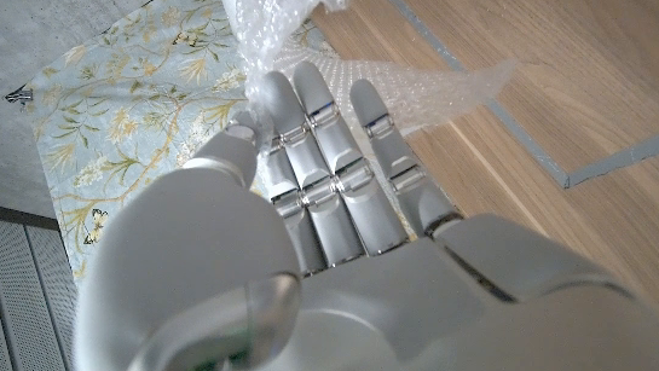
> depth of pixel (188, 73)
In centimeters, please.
80.6 cm
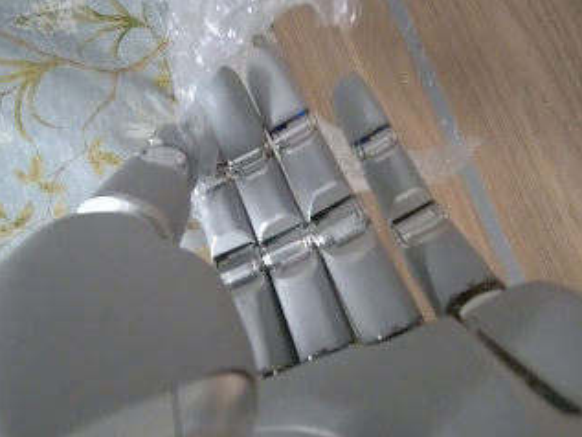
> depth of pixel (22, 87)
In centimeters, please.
55.5 cm
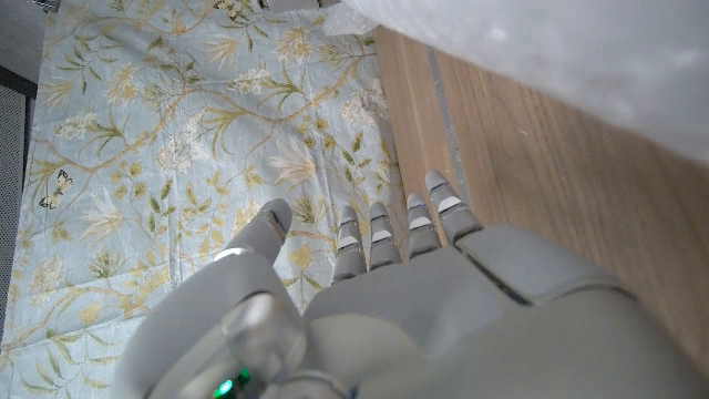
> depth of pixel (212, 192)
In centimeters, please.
52.6 cm
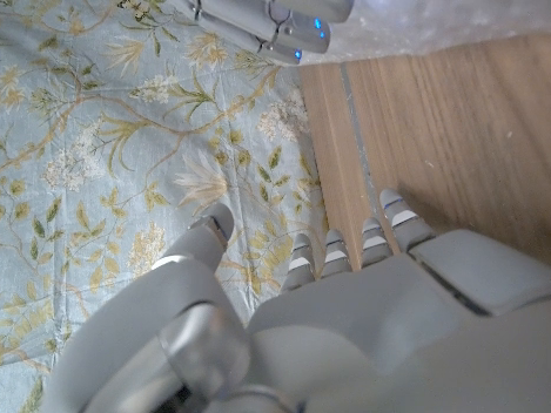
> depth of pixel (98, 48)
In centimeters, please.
64.5 cm
